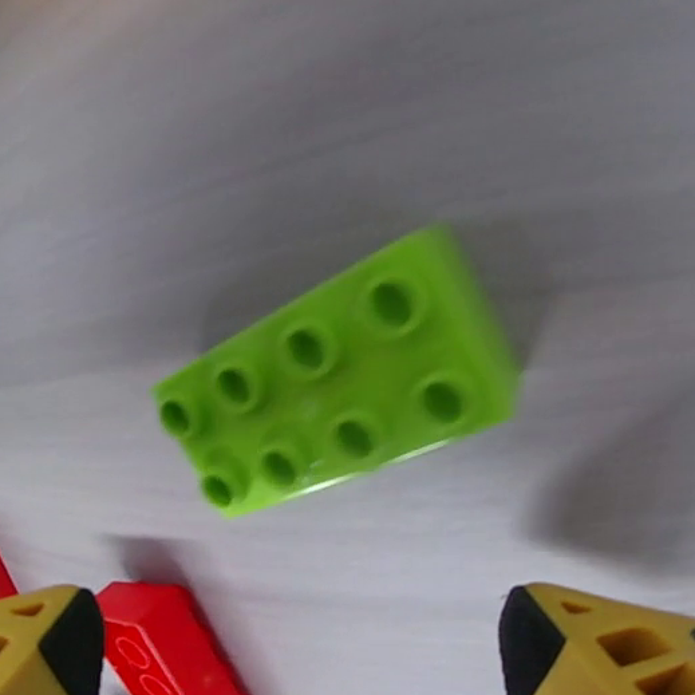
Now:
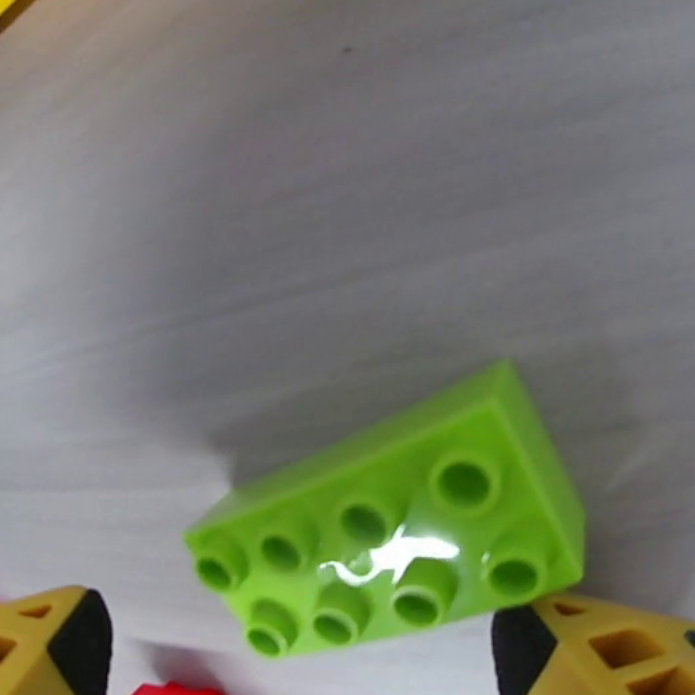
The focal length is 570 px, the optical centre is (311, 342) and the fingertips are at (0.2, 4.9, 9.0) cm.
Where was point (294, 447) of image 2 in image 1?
[255, 312]
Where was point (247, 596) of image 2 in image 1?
[204, 447]
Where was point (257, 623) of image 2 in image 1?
[212, 469]
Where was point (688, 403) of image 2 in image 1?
[605, 269]
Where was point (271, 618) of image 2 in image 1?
[224, 463]
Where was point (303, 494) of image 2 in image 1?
[254, 331]
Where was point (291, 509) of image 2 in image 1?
[244, 346]
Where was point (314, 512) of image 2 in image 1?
[263, 348]
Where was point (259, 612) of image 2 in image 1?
[213, 459]
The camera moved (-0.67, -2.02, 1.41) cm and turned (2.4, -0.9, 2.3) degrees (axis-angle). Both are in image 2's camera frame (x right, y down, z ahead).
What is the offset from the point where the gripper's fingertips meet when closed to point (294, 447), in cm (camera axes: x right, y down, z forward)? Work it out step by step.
In image 1: (255, 312)
Lens distortion: small
With the camera's turn undone = (255, 312) rotated by (-2.4, 0.9, -2.3) degrees = (263, 338)
Disparity in y = 338 - 447 = -109 px
Pixels from centre = 338 - 342 = -4 px
Depth = (focal length × move down - pixels from centre × move ahead) / disparity = (570 × (-2.02) - (-4) × 1.41) / (-109) = (-1151.4 - (-5.64)) / (-109) = -1145.76 / (-109) = 10.5 cm
Right of the camera = (x - centre x) × depth / focal length = (294 - 311) × 10.5 / 570 = -0.3 cm
Down from the camera = (y - centre y) × depth / focal length = (447 - 342) × 10.5 / 570 = 1.9 cm
From the fingertips = (right, down, depth) - fingertips = (-0.3, 1.9, 10.5) - (0.2, 4.9, 9.0) = (-0.5, -3.0, 1.5) cm
Between the fingers? no
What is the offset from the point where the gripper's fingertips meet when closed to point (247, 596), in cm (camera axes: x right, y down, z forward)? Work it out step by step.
In image 1: (204, 447)
Lens distortion: too large to triangulate
Depth by eye ≈ 9.1 cm
Right of the camera ≈ -1.1 cm
Down from the camera ≈ 4.4 cm
From the fingertips = (right, down, depth) - fingertips = (-1.1, 4.4, 9.1) - (0.2, 4.9, 9.0) = (-1.3, -0.5, 0.1) cm
Between the fingers? yes
